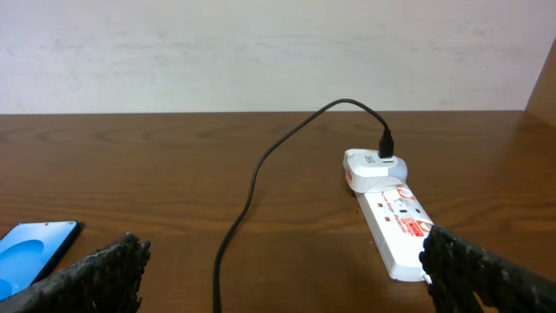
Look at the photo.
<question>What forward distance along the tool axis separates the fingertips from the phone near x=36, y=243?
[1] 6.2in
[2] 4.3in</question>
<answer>1</answer>
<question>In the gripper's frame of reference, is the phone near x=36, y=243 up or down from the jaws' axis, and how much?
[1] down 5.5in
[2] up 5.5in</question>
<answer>1</answer>
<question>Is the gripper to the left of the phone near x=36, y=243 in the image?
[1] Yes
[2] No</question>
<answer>2</answer>
